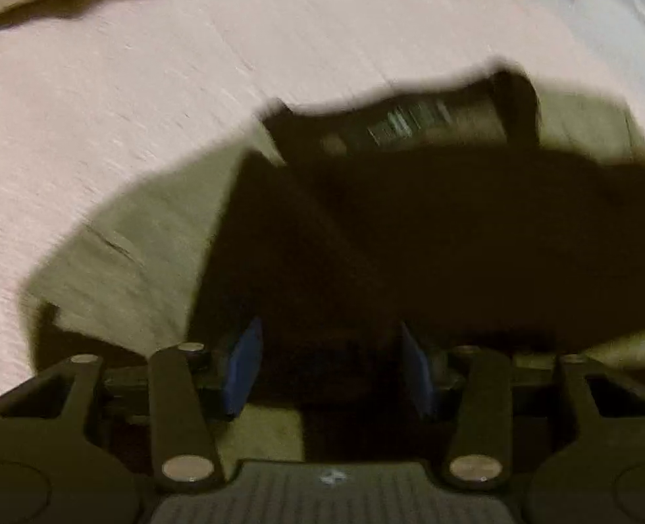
Input: Point (624, 443) and the garment at (478, 214): which is further from the camera?
Output: the garment at (478, 214)
Input: Which of point (287, 191) and point (33, 2) is at the greater distance from the camera?
Output: point (33, 2)
Input: What's the depth to point (338, 46)? No need to be exact.
Output: 27 centimeters
Input: Work out how far point (409, 13) is from the camera's viewpoint. No need to be exact.
Output: 31 centimeters
Input: What is the depth value of point (605, 344)? No need to be exact.
Output: 19 centimeters
Input: How far away from the viewer does point (49, 21) sit? No need to be exact.
Output: 23 centimeters
Input: distance from point (338, 46) to the garment at (478, 214)? No need to be exact.
Output: 13 centimeters
